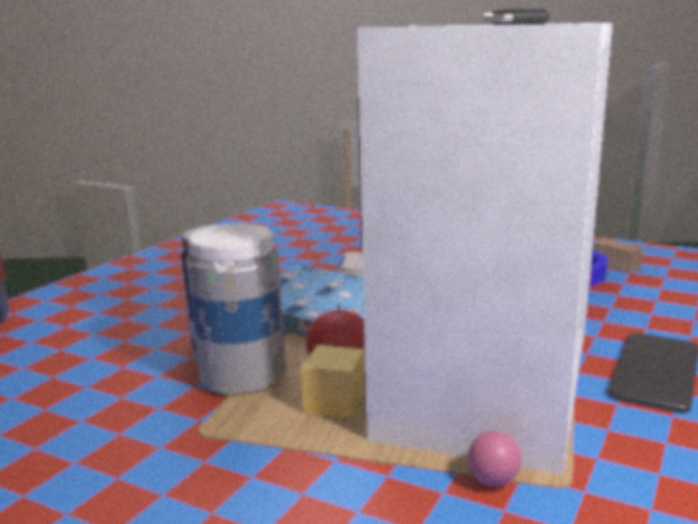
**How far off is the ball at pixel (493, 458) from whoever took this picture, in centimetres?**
49.5 cm

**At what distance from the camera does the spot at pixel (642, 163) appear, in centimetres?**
249.0 cm

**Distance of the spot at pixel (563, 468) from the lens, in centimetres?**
52.2 cm

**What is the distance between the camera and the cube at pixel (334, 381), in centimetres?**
60.5 cm

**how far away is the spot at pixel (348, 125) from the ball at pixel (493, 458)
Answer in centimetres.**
254.7 cm

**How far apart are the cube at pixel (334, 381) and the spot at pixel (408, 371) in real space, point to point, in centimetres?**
8.6 cm

